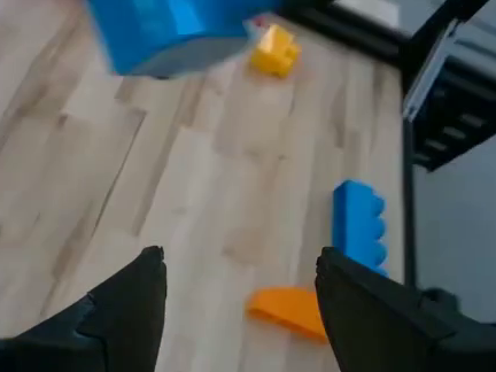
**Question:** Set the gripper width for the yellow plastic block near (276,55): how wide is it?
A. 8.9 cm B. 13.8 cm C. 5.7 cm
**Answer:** C

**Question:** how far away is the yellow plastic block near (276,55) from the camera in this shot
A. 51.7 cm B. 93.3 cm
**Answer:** A

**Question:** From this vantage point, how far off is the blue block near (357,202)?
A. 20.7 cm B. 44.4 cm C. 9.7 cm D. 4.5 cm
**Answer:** B

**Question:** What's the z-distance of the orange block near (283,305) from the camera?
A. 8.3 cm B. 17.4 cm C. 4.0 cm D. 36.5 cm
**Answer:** D

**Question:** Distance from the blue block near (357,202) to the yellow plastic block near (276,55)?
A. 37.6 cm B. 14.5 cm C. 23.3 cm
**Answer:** C

